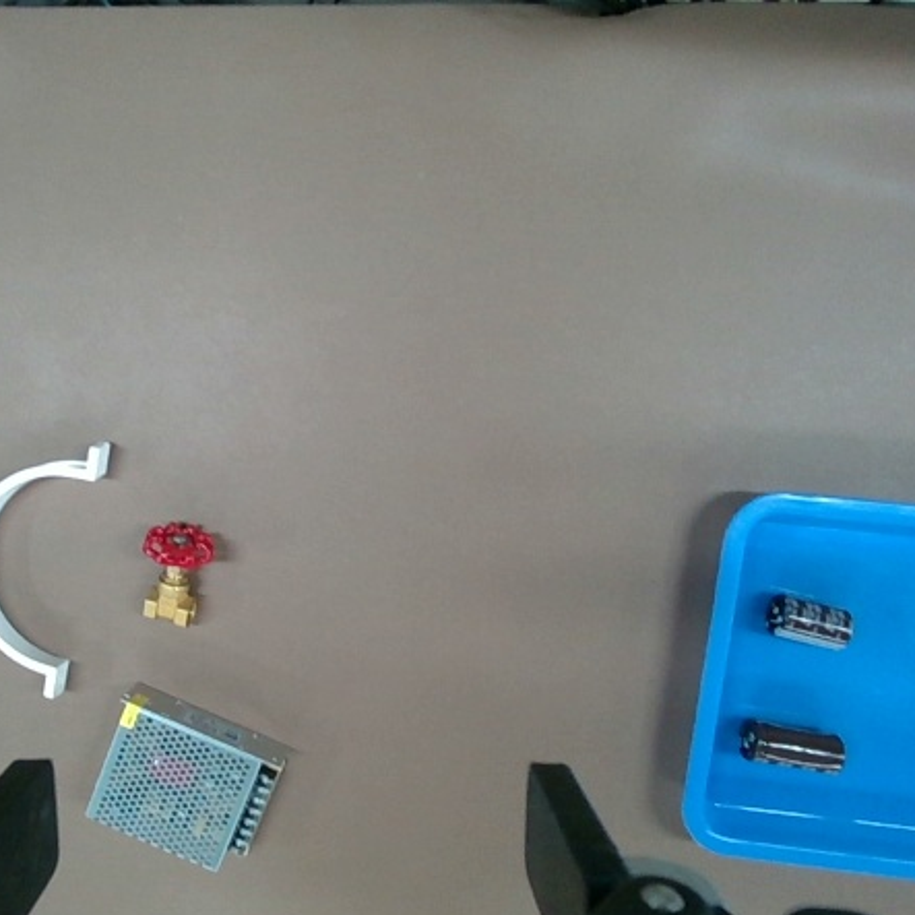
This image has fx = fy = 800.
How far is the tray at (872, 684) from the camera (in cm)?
57.5
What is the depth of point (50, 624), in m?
0.630
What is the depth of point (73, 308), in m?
0.600
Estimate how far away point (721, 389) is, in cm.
56.4
